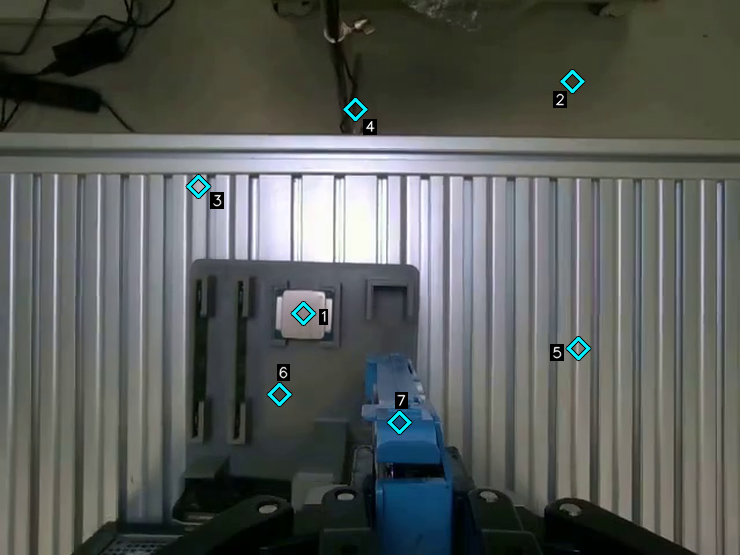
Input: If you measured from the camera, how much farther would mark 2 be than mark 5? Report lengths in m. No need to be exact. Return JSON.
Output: {"result_m": 0.84}
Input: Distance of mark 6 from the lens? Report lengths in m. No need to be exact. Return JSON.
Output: {"result_m": 0.41}
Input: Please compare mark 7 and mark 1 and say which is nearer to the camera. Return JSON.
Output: {"result": "mark 7"}
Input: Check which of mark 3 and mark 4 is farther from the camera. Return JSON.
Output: {"result": "mark 4"}
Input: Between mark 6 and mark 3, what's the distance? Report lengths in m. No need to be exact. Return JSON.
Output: {"result_m": 0.20}
